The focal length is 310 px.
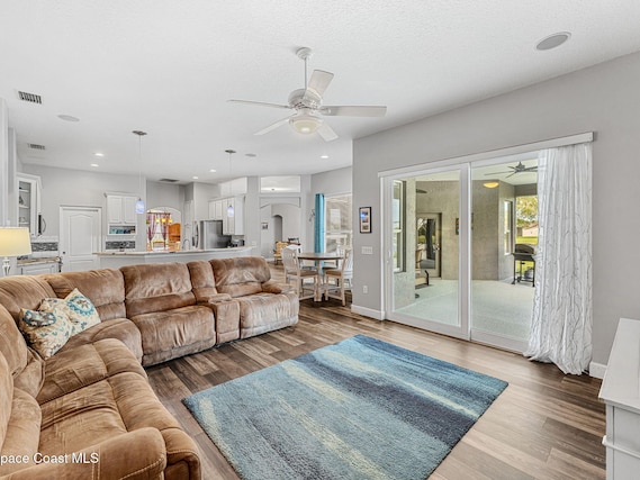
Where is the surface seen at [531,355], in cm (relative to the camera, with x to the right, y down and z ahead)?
(221, 122, 336)

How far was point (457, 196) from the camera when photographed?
13.5 feet

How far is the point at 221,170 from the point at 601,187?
7.01 m

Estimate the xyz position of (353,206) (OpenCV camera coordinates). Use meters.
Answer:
(0.56, -0.57, 5.29)

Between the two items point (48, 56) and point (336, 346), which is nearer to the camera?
point (48, 56)

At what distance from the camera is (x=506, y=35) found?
2.47 m

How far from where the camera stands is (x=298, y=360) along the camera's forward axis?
328 centimetres

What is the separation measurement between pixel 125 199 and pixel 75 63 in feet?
19.2

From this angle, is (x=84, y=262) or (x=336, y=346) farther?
(x=84, y=262)

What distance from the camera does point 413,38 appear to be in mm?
2470

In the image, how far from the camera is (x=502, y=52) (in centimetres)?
270

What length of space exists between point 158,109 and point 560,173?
4570mm

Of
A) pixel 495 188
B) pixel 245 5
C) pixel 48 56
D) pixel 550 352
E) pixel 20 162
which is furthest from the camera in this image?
pixel 20 162

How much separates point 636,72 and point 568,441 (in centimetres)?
303

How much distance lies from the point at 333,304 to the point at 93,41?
4954 mm

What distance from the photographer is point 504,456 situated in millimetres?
1940

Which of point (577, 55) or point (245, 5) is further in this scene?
point (577, 55)

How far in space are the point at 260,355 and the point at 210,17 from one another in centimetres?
314

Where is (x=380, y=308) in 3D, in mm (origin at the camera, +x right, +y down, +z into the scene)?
(930, 1070, 4851)

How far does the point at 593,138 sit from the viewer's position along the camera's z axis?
2.97 meters

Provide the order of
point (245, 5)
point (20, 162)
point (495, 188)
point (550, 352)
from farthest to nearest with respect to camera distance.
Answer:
1. point (20, 162)
2. point (495, 188)
3. point (550, 352)
4. point (245, 5)

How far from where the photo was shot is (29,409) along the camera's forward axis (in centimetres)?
141

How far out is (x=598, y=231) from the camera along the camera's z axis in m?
2.97
